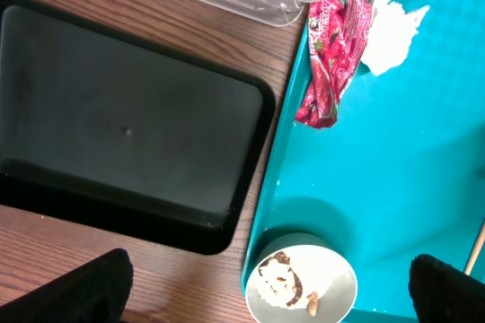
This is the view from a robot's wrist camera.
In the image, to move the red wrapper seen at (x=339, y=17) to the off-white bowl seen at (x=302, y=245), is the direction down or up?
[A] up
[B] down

[B] down

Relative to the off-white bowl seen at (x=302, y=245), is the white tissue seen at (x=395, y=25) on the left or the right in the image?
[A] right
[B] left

[A] right

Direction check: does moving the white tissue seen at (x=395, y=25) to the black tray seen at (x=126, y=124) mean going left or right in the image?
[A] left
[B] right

[A] left

